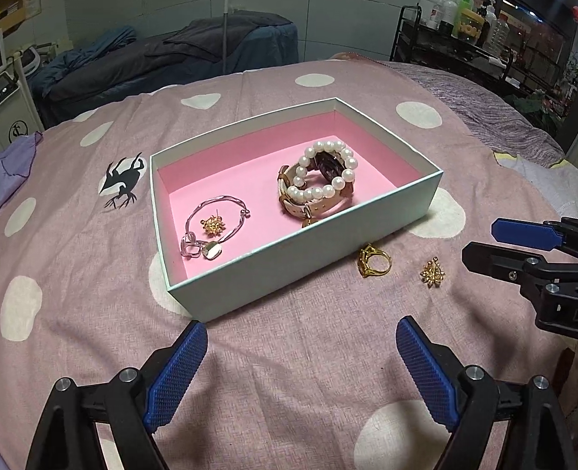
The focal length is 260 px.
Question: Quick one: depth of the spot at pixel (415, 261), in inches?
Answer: Approx. 7.0 in.

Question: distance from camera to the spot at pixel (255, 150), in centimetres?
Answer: Approx. 26.0 cm.

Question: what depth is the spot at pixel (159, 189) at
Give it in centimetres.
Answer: Approx. 19.9 cm.

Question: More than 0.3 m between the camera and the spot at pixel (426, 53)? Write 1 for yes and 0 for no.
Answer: 1

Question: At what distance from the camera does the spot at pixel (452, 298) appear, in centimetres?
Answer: Approx. 15.8 cm.

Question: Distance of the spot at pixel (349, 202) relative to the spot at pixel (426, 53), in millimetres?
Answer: Approx. 766 mm.

